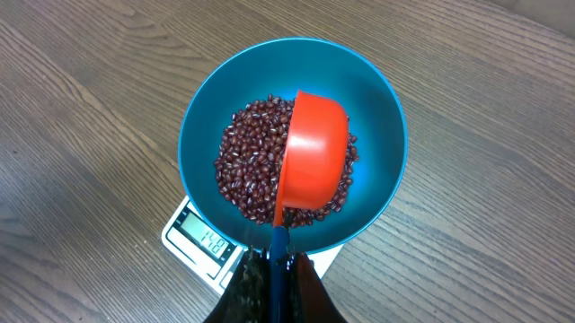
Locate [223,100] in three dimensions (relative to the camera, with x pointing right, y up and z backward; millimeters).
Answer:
(-54, 52, -257)

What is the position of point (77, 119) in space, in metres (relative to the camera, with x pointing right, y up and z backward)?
(-0.260, 0.051, -0.362)

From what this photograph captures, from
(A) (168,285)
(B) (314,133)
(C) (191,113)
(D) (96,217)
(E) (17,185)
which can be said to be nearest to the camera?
(B) (314,133)

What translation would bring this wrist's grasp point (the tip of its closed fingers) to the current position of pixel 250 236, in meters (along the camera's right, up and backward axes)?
(-0.026, -0.021, -0.120)

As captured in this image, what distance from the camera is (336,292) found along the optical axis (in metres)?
0.274

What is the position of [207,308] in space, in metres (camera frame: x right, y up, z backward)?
(-0.076, -0.145, -0.283)

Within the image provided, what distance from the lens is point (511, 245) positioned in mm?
267

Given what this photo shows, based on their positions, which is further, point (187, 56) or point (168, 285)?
point (187, 56)

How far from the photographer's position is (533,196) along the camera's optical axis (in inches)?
10.87

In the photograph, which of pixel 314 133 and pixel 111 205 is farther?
pixel 111 205

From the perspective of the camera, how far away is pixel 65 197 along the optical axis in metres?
0.334

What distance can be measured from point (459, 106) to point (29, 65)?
1.800ft

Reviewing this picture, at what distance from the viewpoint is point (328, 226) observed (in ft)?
0.788

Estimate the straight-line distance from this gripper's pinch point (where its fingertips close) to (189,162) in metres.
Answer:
0.154

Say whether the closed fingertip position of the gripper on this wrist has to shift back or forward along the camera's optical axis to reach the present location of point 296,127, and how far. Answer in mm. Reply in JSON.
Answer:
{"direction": "forward", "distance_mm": 31}

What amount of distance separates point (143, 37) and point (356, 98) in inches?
11.96

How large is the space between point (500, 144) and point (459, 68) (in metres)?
0.093

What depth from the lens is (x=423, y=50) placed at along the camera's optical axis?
0.331 metres

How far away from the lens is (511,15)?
1.083 ft

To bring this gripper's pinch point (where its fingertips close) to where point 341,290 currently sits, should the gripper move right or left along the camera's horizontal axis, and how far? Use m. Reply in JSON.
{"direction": "right", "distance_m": 0.054}

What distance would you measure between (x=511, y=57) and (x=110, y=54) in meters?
0.485

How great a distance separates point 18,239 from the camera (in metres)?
0.327

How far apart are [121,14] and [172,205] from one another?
0.937 feet

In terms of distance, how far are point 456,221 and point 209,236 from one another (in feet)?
0.785

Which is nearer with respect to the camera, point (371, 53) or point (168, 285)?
point (168, 285)

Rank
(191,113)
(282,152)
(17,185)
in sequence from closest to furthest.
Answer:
(191,113) < (282,152) < (17,185)

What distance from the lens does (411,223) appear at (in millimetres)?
282
